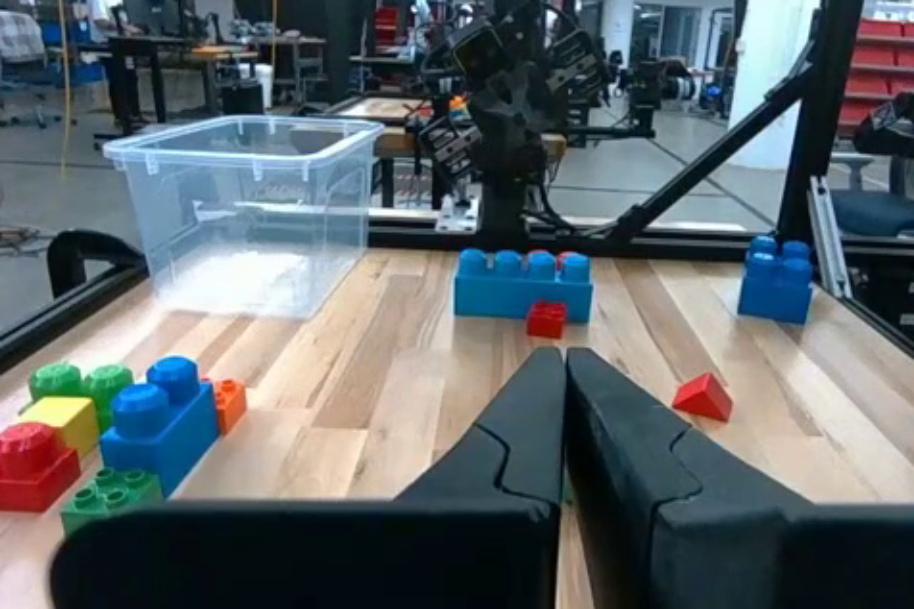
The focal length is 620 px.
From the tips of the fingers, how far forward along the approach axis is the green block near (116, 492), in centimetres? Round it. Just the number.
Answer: 16
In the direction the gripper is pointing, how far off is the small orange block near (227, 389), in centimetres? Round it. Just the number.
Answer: 26
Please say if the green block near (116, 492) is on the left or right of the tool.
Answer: left
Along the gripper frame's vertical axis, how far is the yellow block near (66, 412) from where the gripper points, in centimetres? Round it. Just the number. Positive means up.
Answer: -14
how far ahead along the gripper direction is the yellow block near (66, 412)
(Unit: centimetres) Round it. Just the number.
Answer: 20
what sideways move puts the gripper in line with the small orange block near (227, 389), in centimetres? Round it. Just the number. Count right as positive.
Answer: -20
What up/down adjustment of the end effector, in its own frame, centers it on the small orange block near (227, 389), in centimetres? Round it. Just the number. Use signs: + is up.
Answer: -15
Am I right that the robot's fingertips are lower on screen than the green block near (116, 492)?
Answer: no
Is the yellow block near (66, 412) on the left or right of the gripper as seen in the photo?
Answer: left
